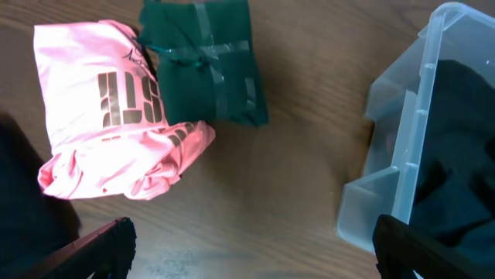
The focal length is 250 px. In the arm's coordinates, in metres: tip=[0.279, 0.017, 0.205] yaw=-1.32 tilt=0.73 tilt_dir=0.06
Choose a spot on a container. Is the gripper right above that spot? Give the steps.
Container: pixel (410, 156)
Spot straight below the gripper: (218, 214)
Gap right in the image ≈ 0.146 m
Gap up in the image ≈ 0.048 m
Image right, in the arm's axes = (cos(yaw), sin(yaw)) = (cos(-1.32), sin(-1.32)) = (0.248, -0.969)
Image up, in the arm's axes = (-sin(yaw), cos(yaw)) = (0.969, 0.248)
Move = gap right · image right + gap up · image up = 0.146 · (0.248, -0.969) + 0.048 · (0.969, 0.248) = (0.083, -0.130) m
Goal = tip + move = (0.279, 0.017) + (0.083, -0.130) = (0.362, -0.113) m
Length of the move = √(0.083² + (-0.130)²) = 0.154 m
Lined up (within 0.02 m)? 0.154 ≥ 0.02, so no
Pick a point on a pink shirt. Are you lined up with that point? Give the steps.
Pink shirt: pixel (107, 109)
Spot straight below the gripper: (218, 214)
Gap right in the image ≈ -0.125 m
Gap up in the image ≈ 0.107 m
Image right, in the arm's axes = (cos(yaw), sin(yaw)) = (cos(-1.32), sin(-1.32)) = (0.248, -0.969)
Image up, in the arm's axes = (-sin(yaw), cos(yaw)) = (0.969, 0.248)
Move = gap right · image right + gap up · image up = -0.125 · (0.248, -0.969) + 0.107 · (0.969, 0.248) = (0.073, 0.148) m
Goal = tip + move = (0.279, 0.017) + (0.073, 0.148) = (0.352, 0.165) m
Length of the move = √(0.073² + 0.148²) = 0.165 m
Lined up (within 0.02 m)? 0.165 ≥ 0.02, so no
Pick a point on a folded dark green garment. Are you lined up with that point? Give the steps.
Folded dark green garment: pixel (205, 63)
Spot straight below the gripper: (218, 214)
Gap right in the image ≈ -0.025 m
Gap up in the image ≈ 0.168 m
Image right, in the arm's axes = (cos(yaw), sin(yaw)) = (cos(-1.32), sin(-1.32)) = (0.248, -0.969)
Image up, in the arm's axes = (-sin(yaw), cos(yaw)) = (0.969, 0.248)
Move = gap right · image right + gap up · image up = -0.025 · (0.248, -0.969) + 0.168 · (0.969, 0.248) = (0.157, 0.066) m
Goal = tip + move = (0.279, 0.017) + (0.157, 0.066) = (0.436, 0.083) m
Length of the move = √(0.157² + 0.066²) = 0.170 m
Lined up (within 0.02 m)? 0.170 ≥ 0.02, so no
